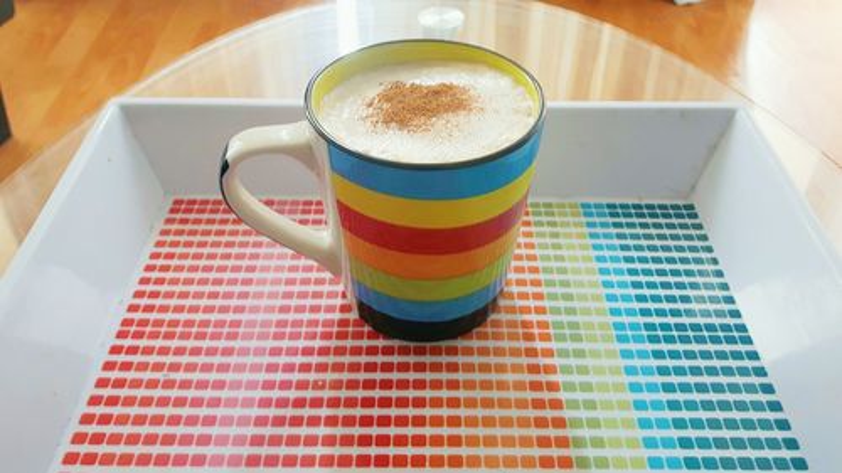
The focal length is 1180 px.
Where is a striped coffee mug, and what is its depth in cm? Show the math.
Position in the image: (399, 206)
Edge pixels: (251, 128), (504, 270)
Size in the image = √((504 - 251)² + (270 - 128)²) = 290 px
Real size ≈ 11.1 cm
Distance = focal length × real size / size in the image = 1180 × 11.1 / 290 = 45.2 cm
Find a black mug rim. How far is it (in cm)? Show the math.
Position in the image: (425, 165)
Edge pixels: (305, 108), (543, 116)
Size in the image = √((543 - 305)² + (116 - 108)²) = 238 px
Real size ≈ 8.9 cm
Distance = focal length × real size / size in the image = 1180 × 8.9 / 238 = 44.1 cm
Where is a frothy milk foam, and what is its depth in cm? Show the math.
Position in the image: (442, 128)
Edge pixels: (319, 115), (536, 110)
Size in the image = √((536 - 319)² + (115 - 110)²) = 217 px
Real size ≈ 8.5 cm
Distance = focal length × real size / size in the image = 1180 × 8.5 / 217 = 46.2 cm
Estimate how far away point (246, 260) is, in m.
0.54
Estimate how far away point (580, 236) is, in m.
0.56
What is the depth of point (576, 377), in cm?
48.3
